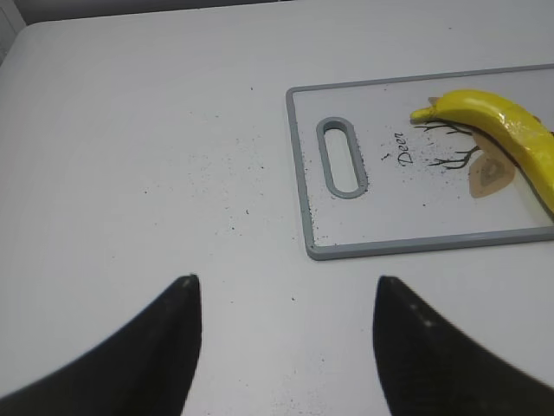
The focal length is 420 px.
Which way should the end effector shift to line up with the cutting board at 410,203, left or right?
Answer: Right.
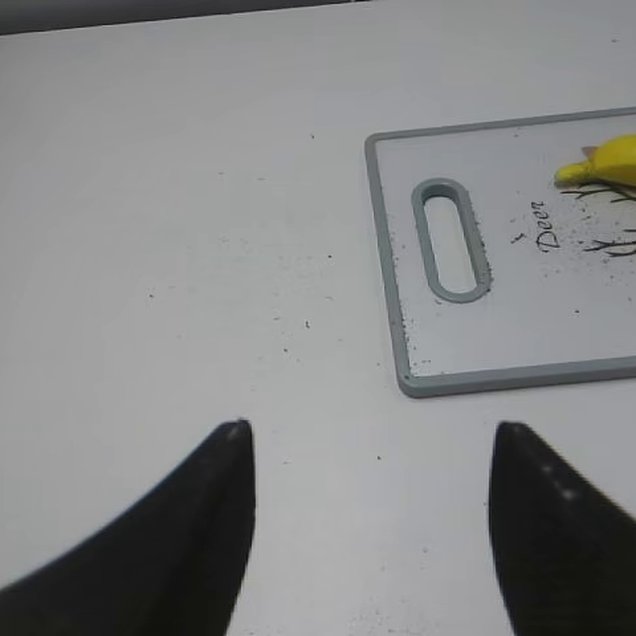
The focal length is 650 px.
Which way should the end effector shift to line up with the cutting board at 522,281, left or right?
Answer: Right.
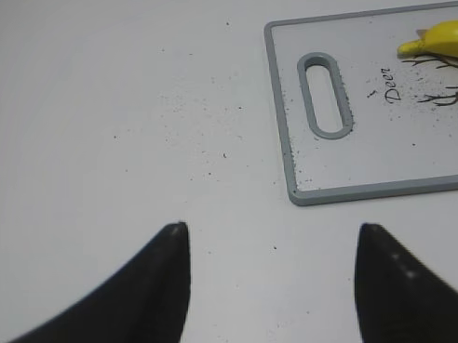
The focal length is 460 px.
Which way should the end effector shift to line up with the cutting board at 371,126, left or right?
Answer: Right.
